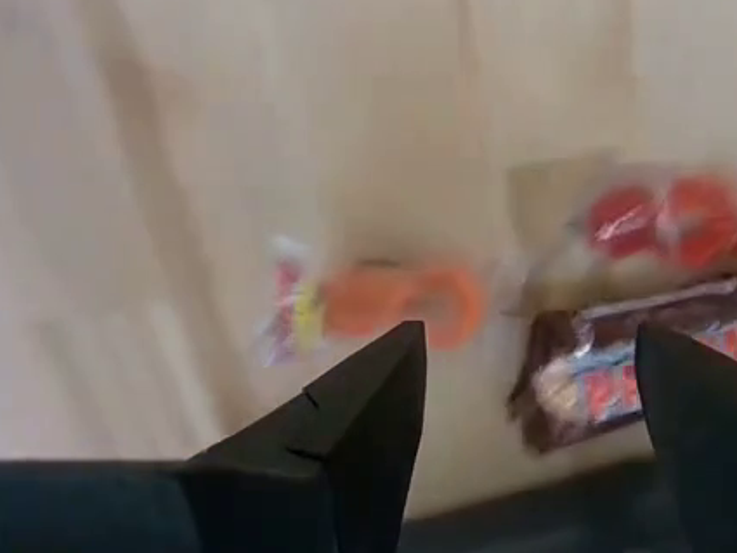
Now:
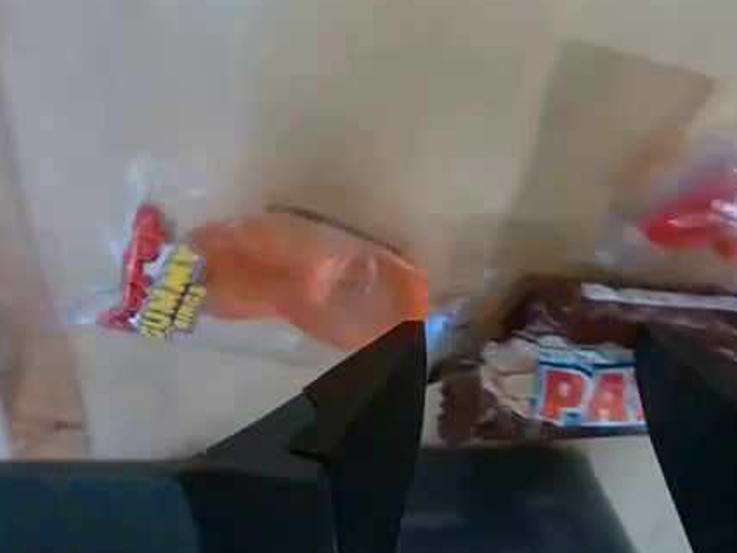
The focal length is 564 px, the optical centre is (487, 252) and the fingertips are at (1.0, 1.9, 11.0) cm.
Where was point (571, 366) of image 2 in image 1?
[598, 369]
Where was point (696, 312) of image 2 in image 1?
[679, 303]
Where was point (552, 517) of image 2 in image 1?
[659, 511]
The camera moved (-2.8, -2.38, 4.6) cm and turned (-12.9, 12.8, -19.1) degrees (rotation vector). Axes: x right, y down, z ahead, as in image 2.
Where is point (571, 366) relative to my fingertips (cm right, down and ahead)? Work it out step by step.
Same point in image 1: (598, 369)
Lens distortion: small
Corrected for the turn = (598, 369) rotated by (12.9, -12.8, 19.1) degrees = (449, 250)
Disparity in x = 449 - 571 = -122 px
Pixels from centre = 449 - 487 = -38 px
Depth = (focal length * move right - pixels from centre * move ahead) / disparity = (564 * (-2.8) - (-38) * 4.6) / (-122) = (-1579.2 - (-174.8)) / (-122) = -1404.4 / (-122) = 11.5 cm
Right of the camera = (x - centre x) * depth / focal length = (571 - 487) * 11.5 / 564 = 1.7 cm
Down from the camera = (y - centre y) * depth / focal length = (366 - 252) * 11.5 / 564 = 2.3 cm
Offset = (right, down, depth) - fingertips = (1.7, 2.3, 11.5) - (1.0, 1.9, 11.0) = (0.7, 0.4, 0.5) cm
Between the fingers? yes
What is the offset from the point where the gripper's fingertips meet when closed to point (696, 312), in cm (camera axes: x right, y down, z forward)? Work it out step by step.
Same point in image 1: (679, 303)
Lens distortion: small
Corrected for the turn = (679, 303) rotated by (12.9, -12.8, 19.1) degrees = (542, 215)
Disparity in x = 542 - 696 = -154 px
Pixels from centre = 542 - 487 = 55 px
Depth = (focal length * move right - pixels from centre * move ahead) / disparity = (564 * (-2.8) - 55 * 4.6) / (-154) = (-1579.2 - 253) / (-154) = -1832.2 / (-154) = 11.9 cm
Right of the camera = (x - centre x) * depth / focal length = (696 - 487) * 11.9 / 564 = 4.4 cm
Down from the camera = (y - centre y) * depth / focal length = (312 - 252) * 11.9 / 564 = 1.3 cm
Offset = (right, down, depth) - fingertips = (4.4, 1.3, 11.9) - (1.0, 1.9, 11.0) = (3.4, -0.6, 0.9) cm
Between the fingers? maybe
